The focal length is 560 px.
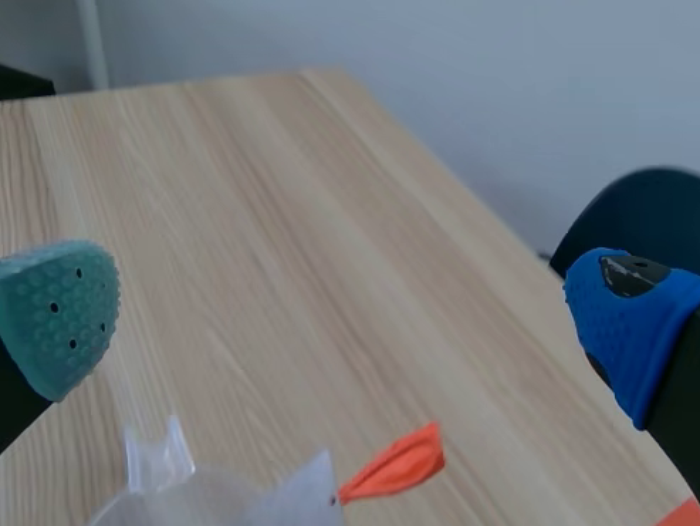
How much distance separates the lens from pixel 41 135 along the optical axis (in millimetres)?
582

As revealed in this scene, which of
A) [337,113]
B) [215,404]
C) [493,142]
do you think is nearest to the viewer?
[215,404]

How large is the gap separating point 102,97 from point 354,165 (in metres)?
0.298

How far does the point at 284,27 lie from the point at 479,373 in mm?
755

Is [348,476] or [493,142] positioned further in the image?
[493,142]

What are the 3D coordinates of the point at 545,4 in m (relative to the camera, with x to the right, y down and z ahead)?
(0.270, -0.356, 0.737)

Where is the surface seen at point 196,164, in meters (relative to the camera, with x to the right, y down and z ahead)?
(-0.157, -0.102, 0.583)

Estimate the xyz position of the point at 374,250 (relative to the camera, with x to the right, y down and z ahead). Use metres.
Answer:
(0.023, -0.012, 0.525)

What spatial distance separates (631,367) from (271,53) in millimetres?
1019

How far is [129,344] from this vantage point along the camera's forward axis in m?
0.422

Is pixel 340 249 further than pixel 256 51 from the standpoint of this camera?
No

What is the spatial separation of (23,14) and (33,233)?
3.118 feet

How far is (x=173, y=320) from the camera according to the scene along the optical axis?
0.442m

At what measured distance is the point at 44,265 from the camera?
93mm

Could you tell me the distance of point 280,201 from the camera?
557 millimetres

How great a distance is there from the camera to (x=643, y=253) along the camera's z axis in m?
0.540

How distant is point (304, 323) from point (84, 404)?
0.164 meters

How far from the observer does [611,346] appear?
9.7cm

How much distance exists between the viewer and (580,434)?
1.344ft

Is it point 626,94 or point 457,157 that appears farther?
point 457,157

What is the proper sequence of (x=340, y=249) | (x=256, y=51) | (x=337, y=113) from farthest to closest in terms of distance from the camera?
(x=256, y=51)
(x=337, y=113)
(x=340, y=249)

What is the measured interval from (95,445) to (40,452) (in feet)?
0.103

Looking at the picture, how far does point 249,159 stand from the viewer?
0.598 metres
